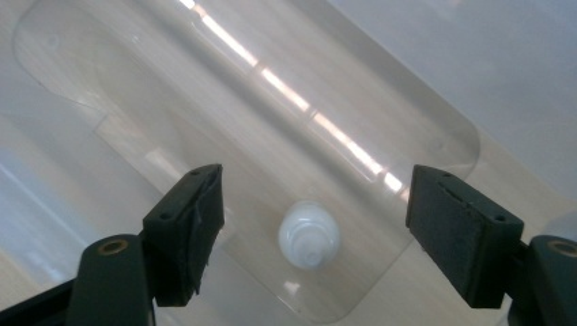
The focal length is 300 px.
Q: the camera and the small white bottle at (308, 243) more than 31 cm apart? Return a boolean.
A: false
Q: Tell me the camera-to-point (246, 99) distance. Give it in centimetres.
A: 20.1 cm
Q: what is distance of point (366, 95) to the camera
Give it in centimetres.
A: 19.8 cm
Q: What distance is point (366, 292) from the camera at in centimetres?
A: 19.4 cm
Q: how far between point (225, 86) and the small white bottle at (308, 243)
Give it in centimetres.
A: 11.9 cm
